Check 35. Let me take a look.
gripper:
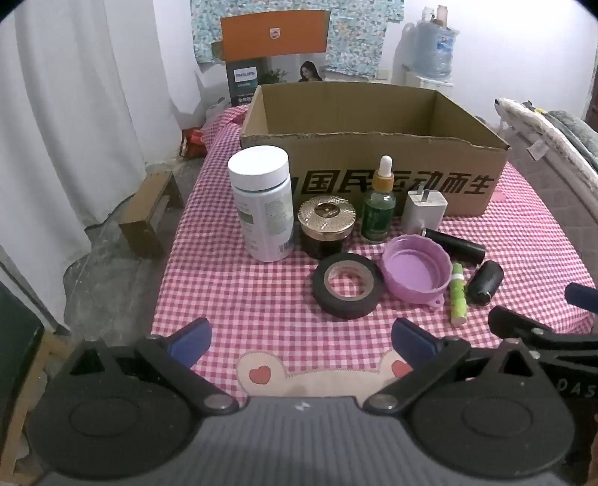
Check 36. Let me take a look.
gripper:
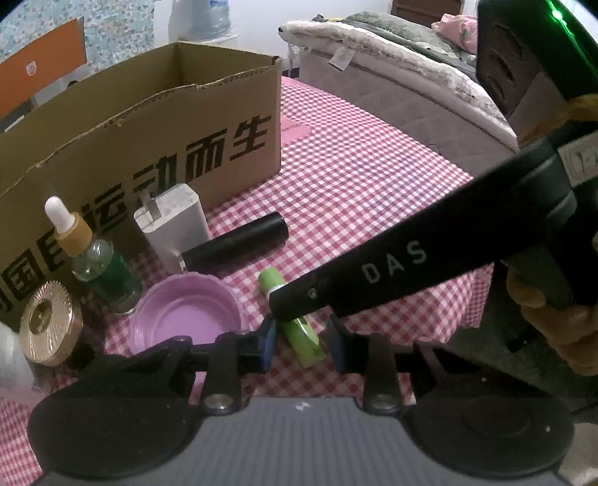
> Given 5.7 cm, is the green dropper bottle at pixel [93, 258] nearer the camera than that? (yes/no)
No
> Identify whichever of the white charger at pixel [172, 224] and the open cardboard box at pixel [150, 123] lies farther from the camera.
The more distant is the white charger.
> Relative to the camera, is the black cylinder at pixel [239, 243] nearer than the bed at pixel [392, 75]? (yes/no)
Yes
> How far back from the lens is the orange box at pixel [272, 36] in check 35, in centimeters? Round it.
Somewhere near 88 cm.
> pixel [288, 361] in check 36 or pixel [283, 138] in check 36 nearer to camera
The nearer one is pixel [288, 361] in check 36.
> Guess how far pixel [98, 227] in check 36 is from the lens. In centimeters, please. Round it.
Estimated at 15 cm.
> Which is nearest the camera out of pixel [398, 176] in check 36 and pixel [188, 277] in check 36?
It's pixel [188, 277] in check 36.
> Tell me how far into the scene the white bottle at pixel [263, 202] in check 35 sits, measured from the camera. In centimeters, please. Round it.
Maybe 22 cm.
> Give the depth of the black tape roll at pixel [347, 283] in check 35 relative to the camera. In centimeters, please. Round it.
It's 26 cm away.
